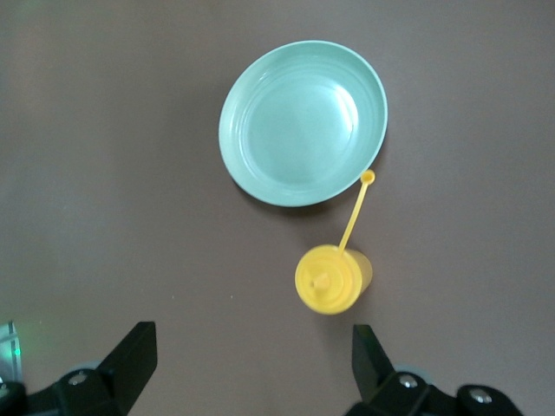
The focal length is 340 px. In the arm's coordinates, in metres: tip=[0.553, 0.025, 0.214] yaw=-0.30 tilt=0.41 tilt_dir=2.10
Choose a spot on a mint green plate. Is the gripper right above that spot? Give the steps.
Mint green plate: at (303, 120)
Going straight down, the gripper lands at: (329, 292)
Error right in the picture ≈ -0.021 m
Error up in the picture ≈ 0.201 m
Picture right, in the arm's axes = (cos(yaw), sin(yaw)) = (cos(-0.30), sin(-0.30)) = (0.955, -0.296)
Picture up, in the arm's axes = (-sin(yaw), cos(yaw)) = (0.296, 0.955)
Move = error right × picture right + error up × picture up = -0.021 × (0.955, -0.296) + 0.201 × (0.296, 0.955) = (0.039, 0.198) m
Goal = tip + move = (0.553, 0.025) + (0.039, 0.198) = (0.592, 0.223) m
Length of the move = √(0.039² + 0.198²) = 0.202 m
Lined up (within 0.02 m)? 0.202 ≥ 0.02, so no
